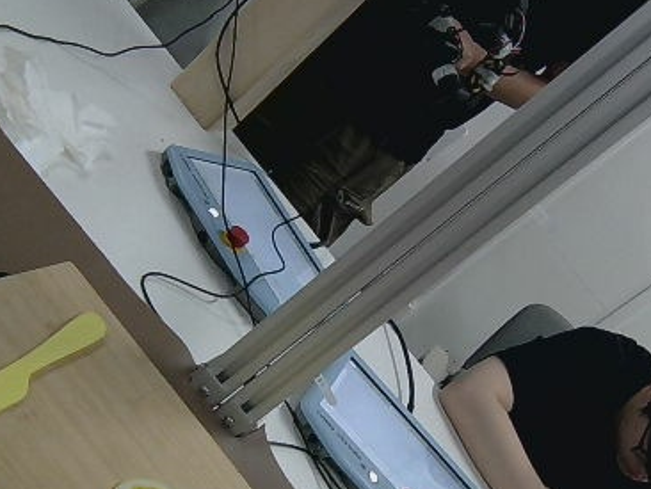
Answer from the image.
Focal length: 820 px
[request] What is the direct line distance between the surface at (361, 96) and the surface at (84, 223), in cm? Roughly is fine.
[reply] Straight line: 79 cm.
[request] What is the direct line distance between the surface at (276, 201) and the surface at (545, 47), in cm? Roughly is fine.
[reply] Straight line: 67 cm.
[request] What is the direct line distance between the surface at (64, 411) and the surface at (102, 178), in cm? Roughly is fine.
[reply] Straight line: 51 cm.
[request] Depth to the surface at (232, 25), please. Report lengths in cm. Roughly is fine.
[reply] It's 130 cm away.
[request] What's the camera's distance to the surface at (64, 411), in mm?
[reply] Roughly 554 mm from the viewpoint.
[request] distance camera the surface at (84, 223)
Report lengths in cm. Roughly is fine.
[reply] It's roughly 94 cm from the lens.
